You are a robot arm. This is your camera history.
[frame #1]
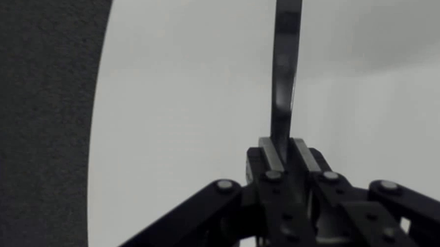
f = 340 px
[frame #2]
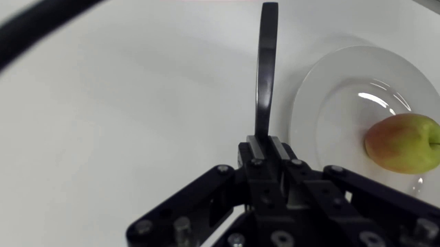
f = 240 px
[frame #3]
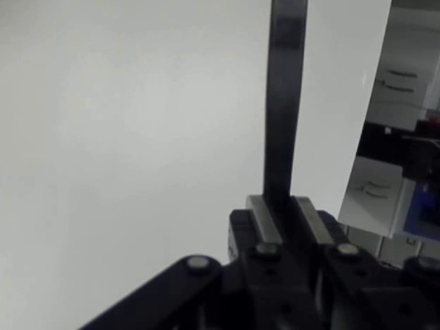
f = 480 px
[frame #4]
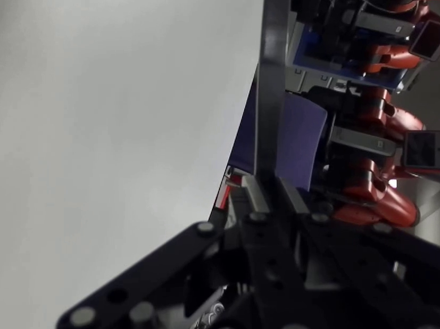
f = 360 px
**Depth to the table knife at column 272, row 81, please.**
The table knife at column 272, row 81 sits about 15.1 cm away.

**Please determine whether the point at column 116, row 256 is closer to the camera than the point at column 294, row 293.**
no

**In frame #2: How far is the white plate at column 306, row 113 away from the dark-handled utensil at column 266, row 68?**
Around 14.0 cm, point to point.

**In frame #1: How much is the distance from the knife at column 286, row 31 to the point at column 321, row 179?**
It comes to 6.6 cm.

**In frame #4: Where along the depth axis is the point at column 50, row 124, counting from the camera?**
It's roughly 13.4 cm from the lens.

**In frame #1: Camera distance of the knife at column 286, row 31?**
Depth: 14.9 cm.

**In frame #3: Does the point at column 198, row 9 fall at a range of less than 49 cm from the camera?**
yes

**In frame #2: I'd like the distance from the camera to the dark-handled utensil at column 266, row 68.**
Looks like 14.9 cm.

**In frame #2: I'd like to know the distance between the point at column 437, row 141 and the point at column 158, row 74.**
Around 29.9 cm, point to point.

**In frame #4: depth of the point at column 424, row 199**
The point at column 424, row 199 sits about 347.5 cm away.

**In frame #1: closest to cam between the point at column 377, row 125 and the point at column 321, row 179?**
It looks like the point at column 321, row 179 is nearer.

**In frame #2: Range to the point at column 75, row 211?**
21.2 cm from the camera.

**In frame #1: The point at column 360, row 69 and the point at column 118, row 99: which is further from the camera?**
The point at column 118, row 99 lies farther out.

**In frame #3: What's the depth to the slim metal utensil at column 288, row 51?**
Looks like 15.2 cm.

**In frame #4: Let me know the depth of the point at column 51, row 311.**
It's roughly 18.3 cm from the lens.

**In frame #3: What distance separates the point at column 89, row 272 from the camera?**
The camera is 21.7 cm from the point at column 89, row 272.

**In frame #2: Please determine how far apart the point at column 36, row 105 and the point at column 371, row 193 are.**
Around 26.5 cm.

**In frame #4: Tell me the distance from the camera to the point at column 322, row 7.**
219.6 cm or so.

